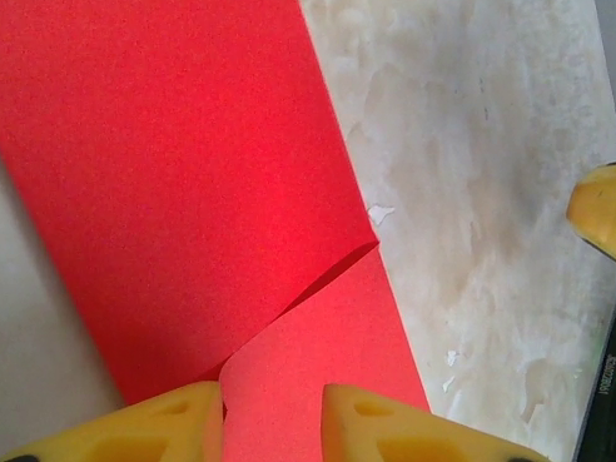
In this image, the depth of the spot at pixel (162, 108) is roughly 106 mm.
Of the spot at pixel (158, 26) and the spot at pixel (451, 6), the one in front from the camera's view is the spot at pixel (158, 26).
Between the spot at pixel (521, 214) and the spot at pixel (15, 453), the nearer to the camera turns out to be the spot at pixel (15, 453).
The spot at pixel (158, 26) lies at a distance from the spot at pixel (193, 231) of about 46 mm.
